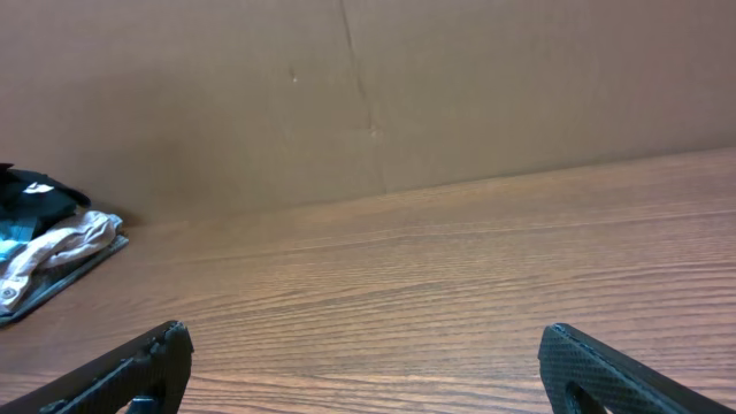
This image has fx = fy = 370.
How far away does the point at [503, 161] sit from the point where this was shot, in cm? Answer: 58.9
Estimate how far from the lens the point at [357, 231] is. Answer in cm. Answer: 55.2
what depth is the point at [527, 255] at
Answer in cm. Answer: 40.9
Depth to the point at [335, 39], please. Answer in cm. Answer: 53.7
